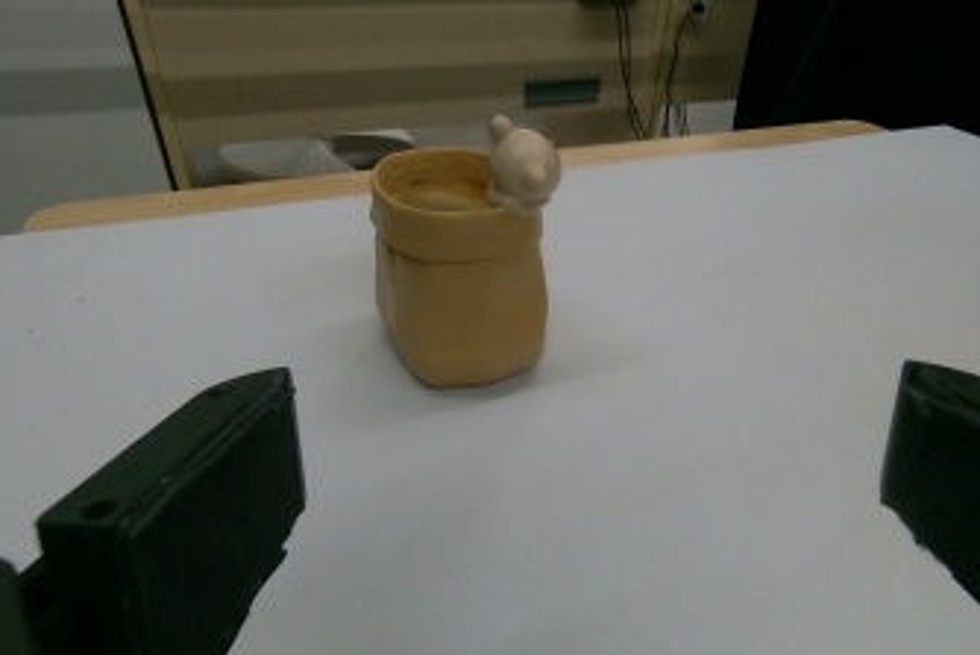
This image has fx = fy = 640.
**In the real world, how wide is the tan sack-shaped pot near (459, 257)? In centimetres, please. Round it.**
7 centimeters.

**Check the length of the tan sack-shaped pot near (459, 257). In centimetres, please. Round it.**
11 centimeters.

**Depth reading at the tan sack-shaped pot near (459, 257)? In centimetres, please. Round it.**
24 centimeters.

